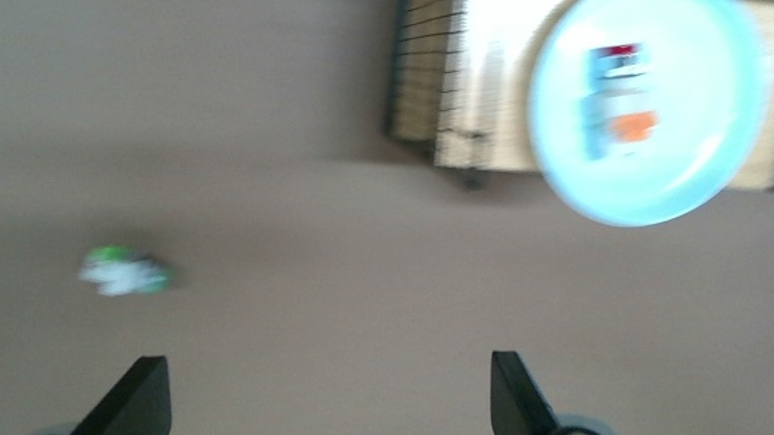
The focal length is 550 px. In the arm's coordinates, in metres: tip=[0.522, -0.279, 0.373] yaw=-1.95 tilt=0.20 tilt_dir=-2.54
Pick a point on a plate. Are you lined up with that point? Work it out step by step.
Plate: pixel (702, 82)
Going straight down, the gripper lands at: (292, 147)
Error right in the picture ≈ 0.301 m
Error up in the picture ≈ 0.066 m
Picture right, in the arm's axes = (cos(yaw), sin(yaw)) = (cos(-1.95), sin(-1.95)) = (-0.370, -0.929)
Picture up, in the arm's axes = (-sin(yaw), cos(yaw)) = (0.929, -0.370)
Move = error right × picture right + error up × picture up = 0.301 × (-0.370, -0.929) + 0.066 × (0.929, -0.370) = (-0.050, -0.304) m
Goal = tip + move = (0.522, -0.279) + (-0.050, -0.304) = (0.472, -0.583) m
Distance to move = √((-0.050)² + (-0.304)²) = 0.308 m
Lined up (within 0.02 m)? 0.308 ≥ 0.02, so no
